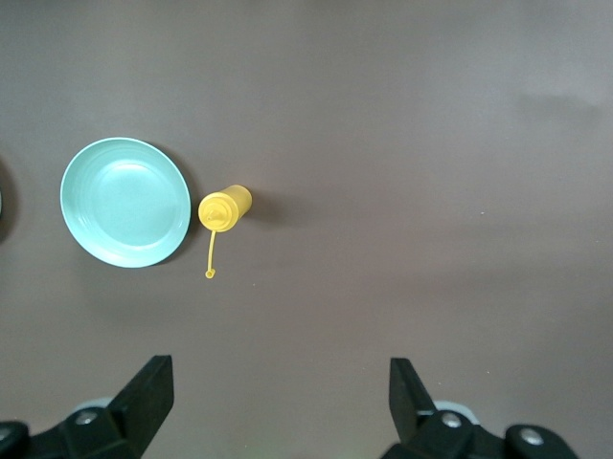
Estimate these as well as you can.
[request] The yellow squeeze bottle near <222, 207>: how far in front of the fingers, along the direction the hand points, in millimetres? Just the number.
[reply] 275
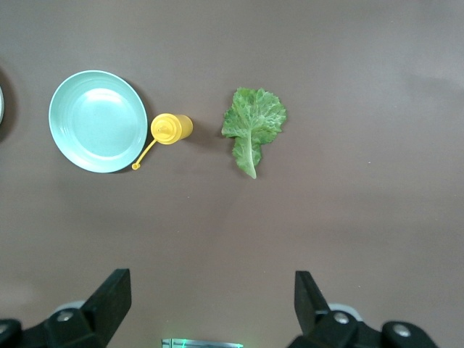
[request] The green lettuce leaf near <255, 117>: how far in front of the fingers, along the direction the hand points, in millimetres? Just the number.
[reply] 397
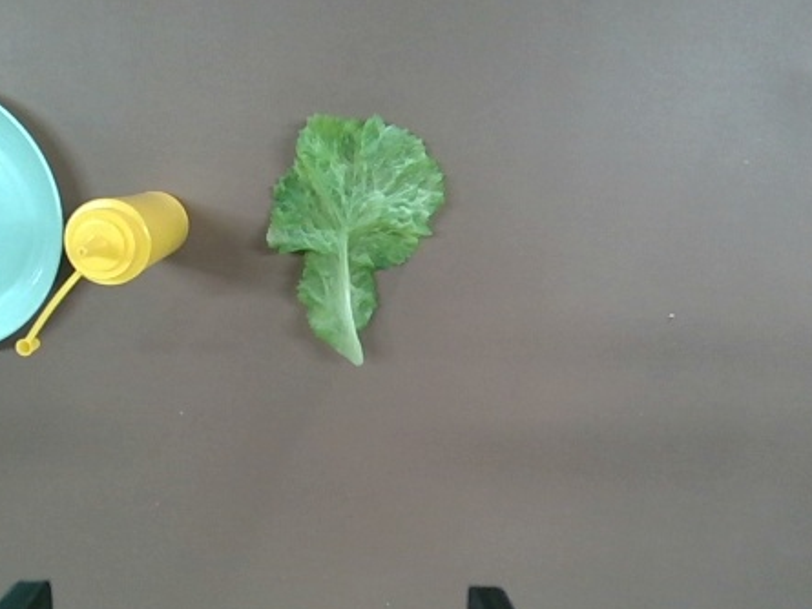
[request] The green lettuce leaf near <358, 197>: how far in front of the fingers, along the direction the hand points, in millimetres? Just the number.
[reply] 348
